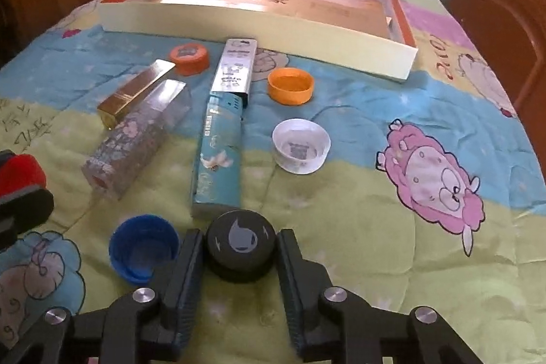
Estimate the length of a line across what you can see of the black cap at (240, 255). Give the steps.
Real span ≈ 3.0 cm
Edges: (240, 209), (240, 281)
Span in the image = 281 − 209 = 72 px
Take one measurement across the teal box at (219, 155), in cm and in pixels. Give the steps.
Real span ≈ 2.2 cm
Edges: (196, 155), (240, 156)
Span in the image = √((240 − 196)² + (156 − 155)²) = 44 px
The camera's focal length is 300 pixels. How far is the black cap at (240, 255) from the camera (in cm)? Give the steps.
Distance from the camera = focal length × real span / span in the image = 300 × 3.0 / 72 = 12.5 cm
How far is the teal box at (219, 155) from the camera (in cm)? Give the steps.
Distance from the camera = focal length × real span / span in the image = 300 × 2.2 / 44 = 15.0 cm
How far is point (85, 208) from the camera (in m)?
0.138
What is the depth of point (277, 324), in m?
0.105
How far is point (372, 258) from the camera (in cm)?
12.2
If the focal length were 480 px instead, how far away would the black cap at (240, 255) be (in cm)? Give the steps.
Distance from the camera = focal length × real span / span in the image = 480 × 3.0 / 72 = 20.0 cm
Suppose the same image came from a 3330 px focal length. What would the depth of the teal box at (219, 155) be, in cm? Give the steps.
Distance from the camera = focal length × real span / span in the image = 3330 × 2.2 / 44 = 166.5 cm
